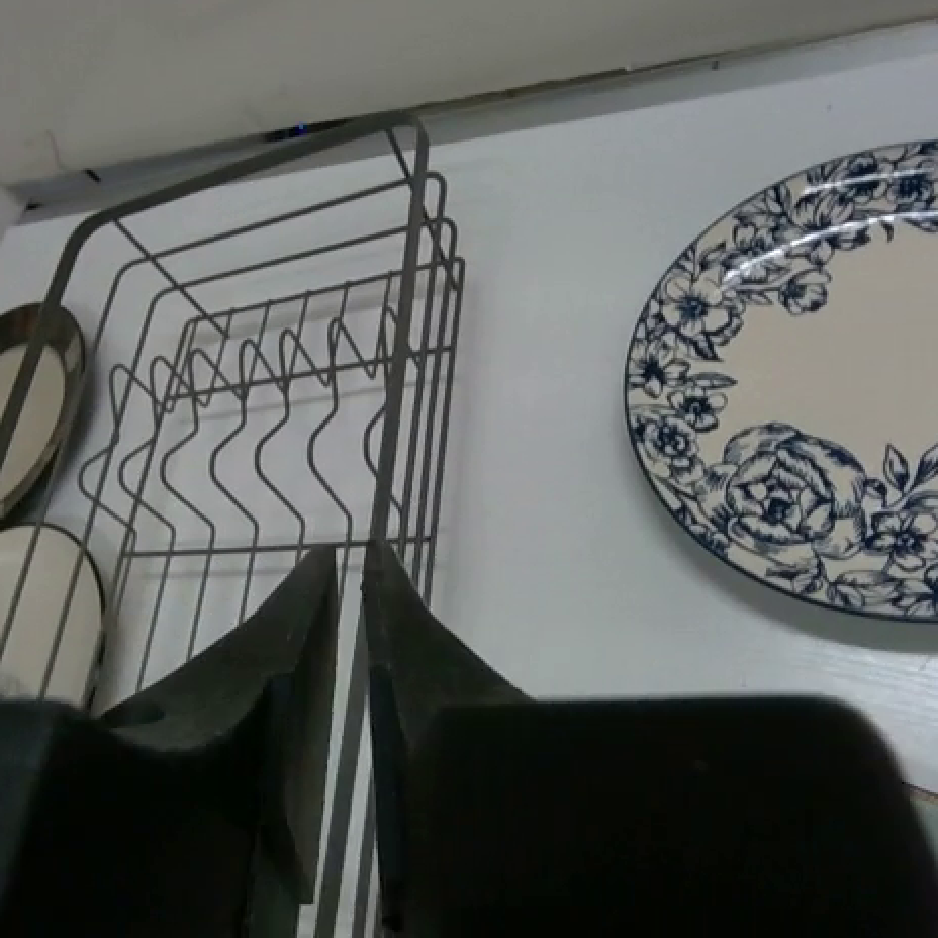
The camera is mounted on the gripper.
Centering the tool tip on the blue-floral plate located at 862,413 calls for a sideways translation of 21 centimeters to the right.
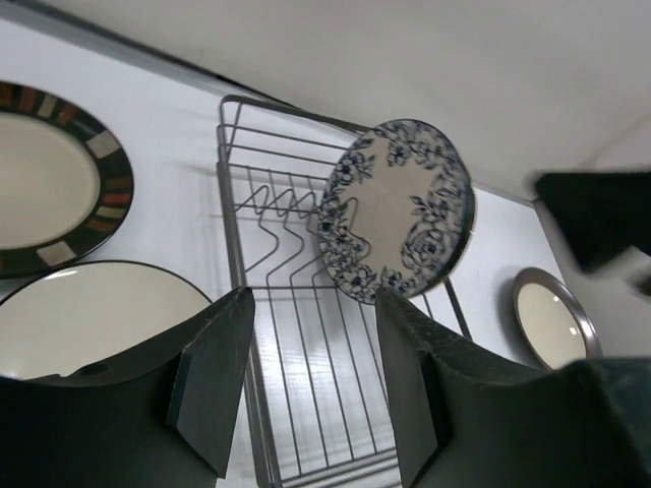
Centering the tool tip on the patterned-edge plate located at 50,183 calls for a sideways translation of 27 centimeters to the left.
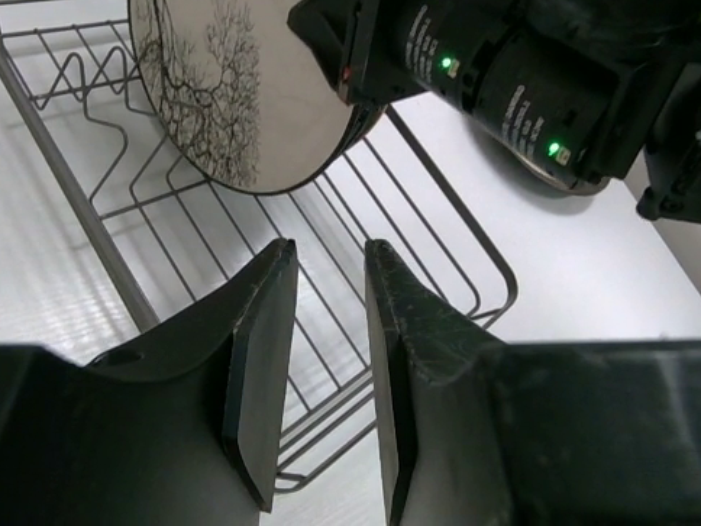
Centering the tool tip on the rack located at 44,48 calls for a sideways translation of 25 centimeters to the left.
